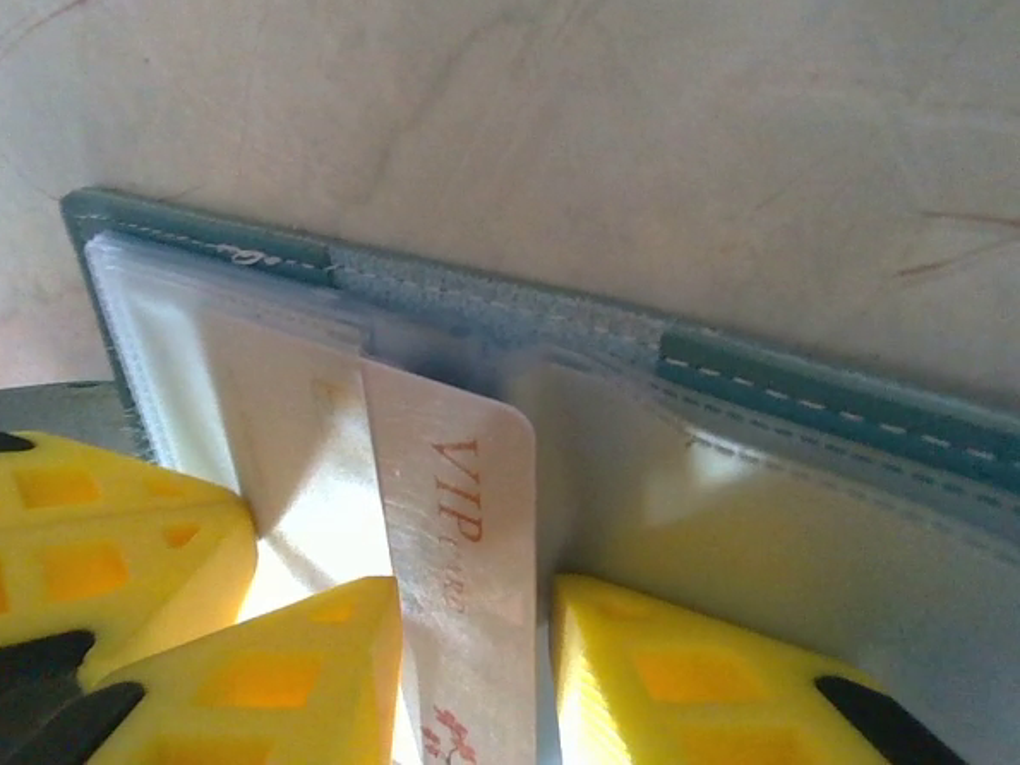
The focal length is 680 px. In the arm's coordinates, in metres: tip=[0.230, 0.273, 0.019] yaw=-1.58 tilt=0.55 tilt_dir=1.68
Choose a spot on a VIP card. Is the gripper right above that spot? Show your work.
VIP card: pixel (463, 525)
Going straight down, the gripper lands at: (474, 609)
Offset right in the picture: about -0.001 m
Offset up in the picture: about 0.015 m
Picture right, in the arm's axes = (cos(yaw), sin(yaw)) = (cos(-1.58), sin(-1.58)) = (-0.009, -1.000)
Picture up, in the arm's axes = (-sin(yaw), cos(yaw)) = (1.000, -0.009)
Move = offset right * picture right + offset up * picture up = -0.001 * (-0.009, -1.000) + 0.015 * (1.000, -0.009) = (0.015, 0.001) m
Goal = tip + move = (0.230, 0.273) + (0.015, 0.001) = (0.245, 0.274) m
Distance to move = sqrt(0.015^2 + 0.001^2) = 0.015 m
Lined up (within 0.02 m)? 0.015 < 0.02, so yes
